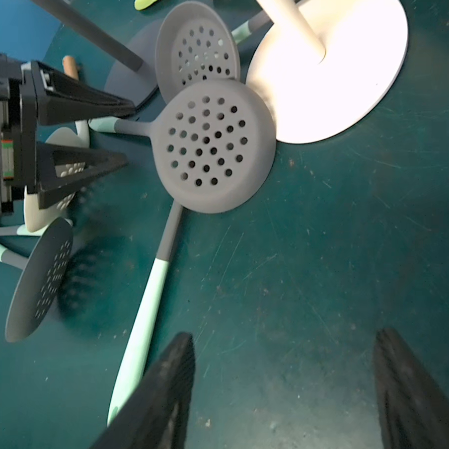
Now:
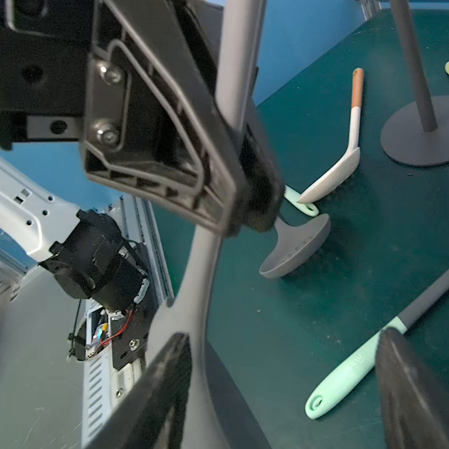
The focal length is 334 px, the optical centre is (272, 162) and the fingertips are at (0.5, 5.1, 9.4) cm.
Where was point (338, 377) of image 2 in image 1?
[125, 371]
